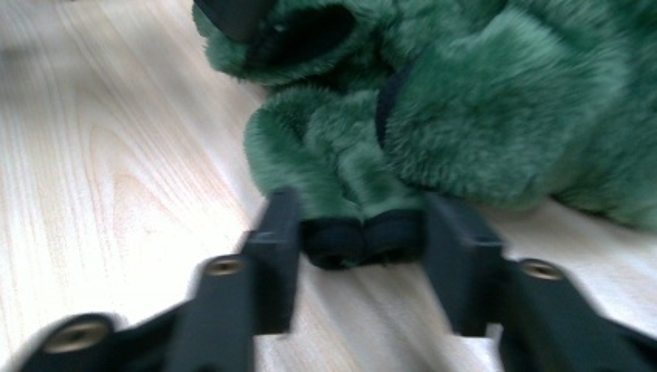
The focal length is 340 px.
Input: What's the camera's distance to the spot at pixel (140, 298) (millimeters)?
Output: 121 millimeters
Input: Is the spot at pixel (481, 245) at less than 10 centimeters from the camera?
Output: Yes
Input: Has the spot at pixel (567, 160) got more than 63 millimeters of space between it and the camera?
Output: Yes
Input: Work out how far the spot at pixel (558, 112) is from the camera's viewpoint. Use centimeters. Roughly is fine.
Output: 10 centimeters
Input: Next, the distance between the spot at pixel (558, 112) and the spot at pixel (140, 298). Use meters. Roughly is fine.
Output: 0.15 meters
